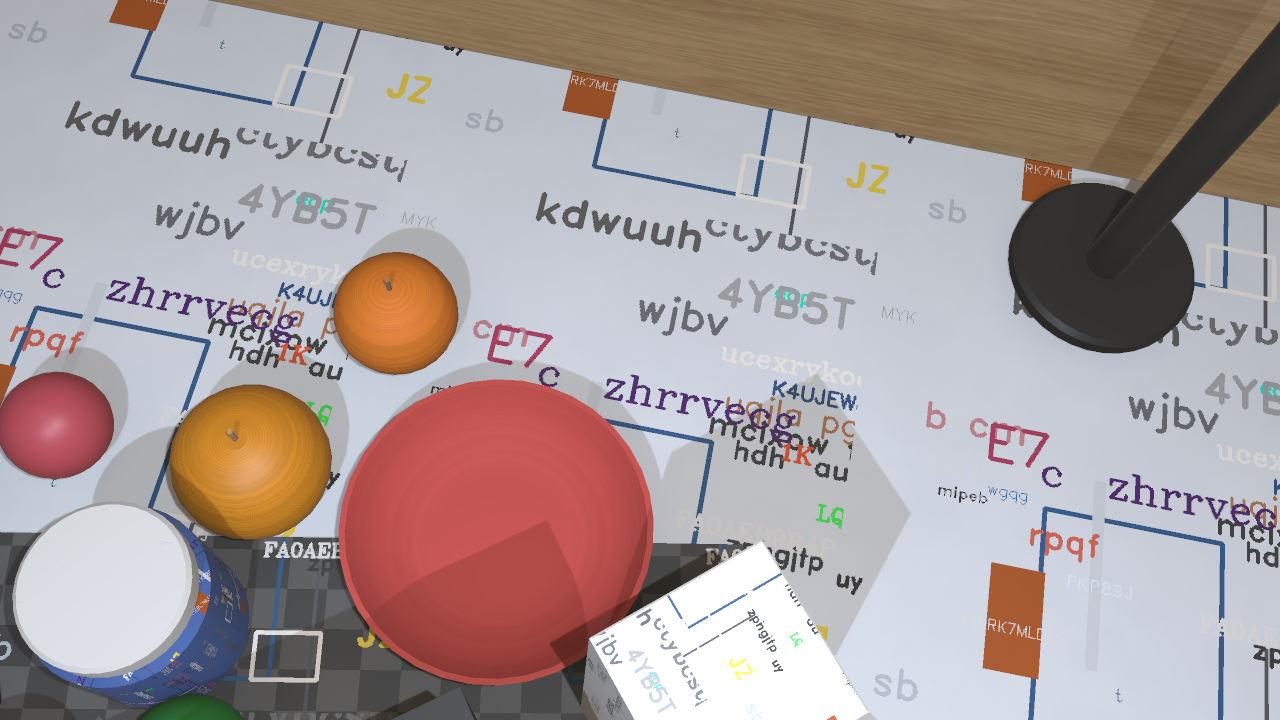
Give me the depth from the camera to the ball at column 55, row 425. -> 0.608 m
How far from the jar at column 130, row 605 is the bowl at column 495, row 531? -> 0.183 m
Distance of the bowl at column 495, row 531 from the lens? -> 0.647 m
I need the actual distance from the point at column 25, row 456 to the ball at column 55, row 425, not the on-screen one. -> 0.022 m
